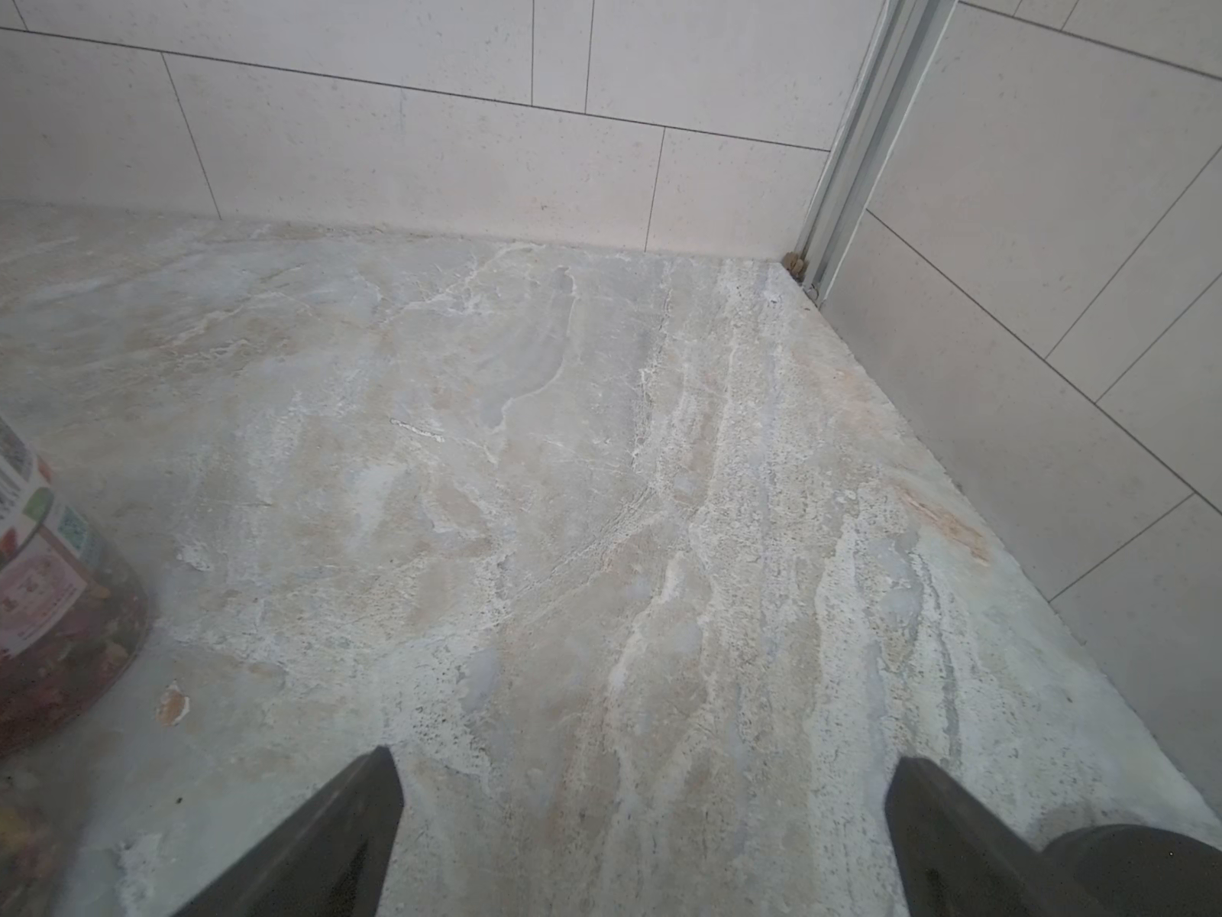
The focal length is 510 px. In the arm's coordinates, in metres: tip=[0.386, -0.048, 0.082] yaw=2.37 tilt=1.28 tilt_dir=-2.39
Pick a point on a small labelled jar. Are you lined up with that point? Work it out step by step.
Small labelled jar: at (38, 600)
Spot straight below the gripper: (605, 874)
Offset right in the image ~ -0.148 m
Offset up in the image ~ 0.039 m
Image right, in the arm's axes = (cos(yaw), sin(yaw)) = (cos(2.37), sin(2.37)) = (-0.717, 0.697)
Image up, in the arm's axes = (-sin(yaw), cos(yaw)) = (-0.697, -0.717)
Move = offset right * image right + offset up * image up = -0.148 * (-0.717, 0.697) + 0.039 * (-0.697, -0.717) = (0.079, -0.131) m
Target = tip + move = (0.386, -0.048) + (0.079, -0.131) = (0.465, -0.179) m
Distance to move = sqrt(0.079**2 + (-0.131)**2) = 0.153 m
Lined up (within 0.02 m)? 0.153 >= 0.02, so no
